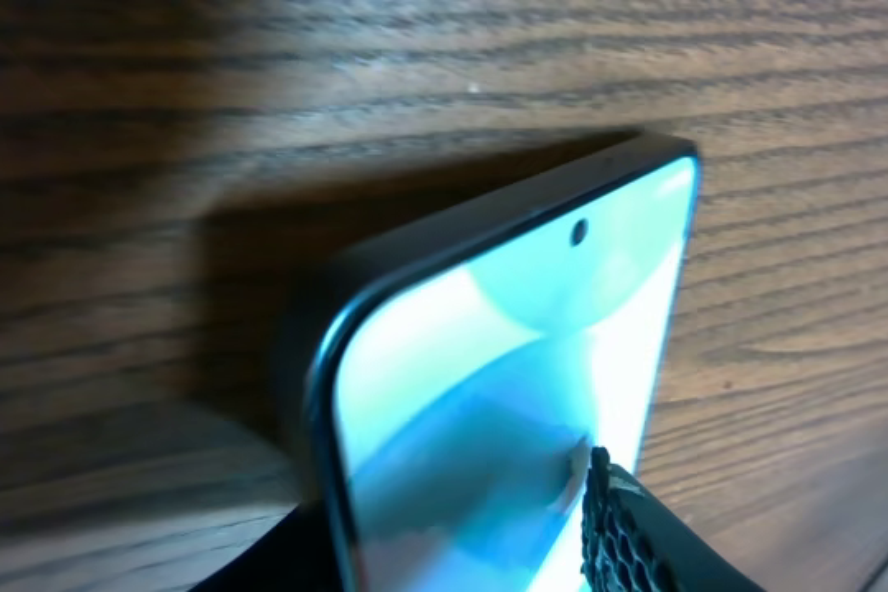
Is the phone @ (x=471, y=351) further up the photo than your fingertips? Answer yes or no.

yes

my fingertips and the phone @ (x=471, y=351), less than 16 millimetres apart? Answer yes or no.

no

